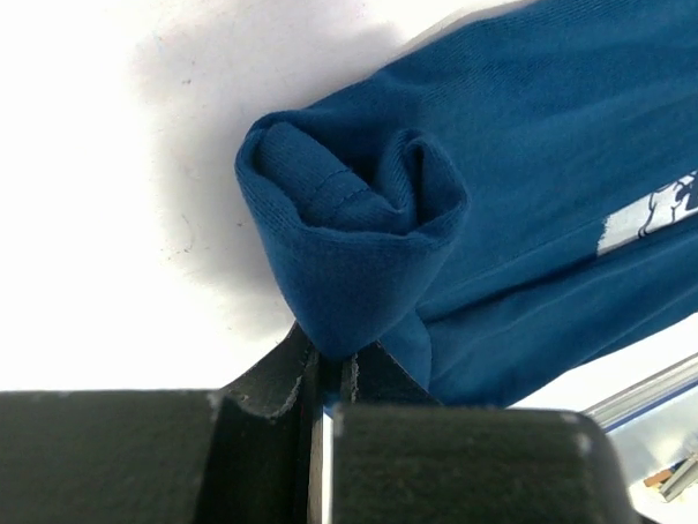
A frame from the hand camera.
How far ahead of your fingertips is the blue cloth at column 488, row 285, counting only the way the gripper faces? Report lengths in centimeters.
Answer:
about 2.4 centimeters
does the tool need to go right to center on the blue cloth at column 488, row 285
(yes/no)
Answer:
yes
